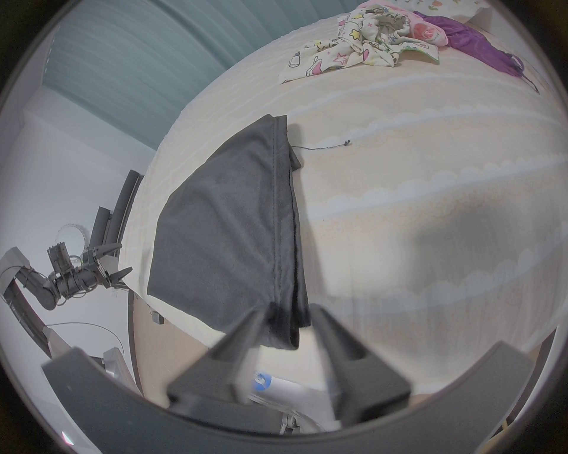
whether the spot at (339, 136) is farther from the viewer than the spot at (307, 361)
yes
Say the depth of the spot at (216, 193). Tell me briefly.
The spot at (216, 193) sits about 198 millimetres away.
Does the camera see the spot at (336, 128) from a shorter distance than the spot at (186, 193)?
yes
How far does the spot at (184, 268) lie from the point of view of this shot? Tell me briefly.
The depth is 210 millimetres.
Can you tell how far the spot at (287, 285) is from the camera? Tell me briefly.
Its depth is about 127 millimetres.
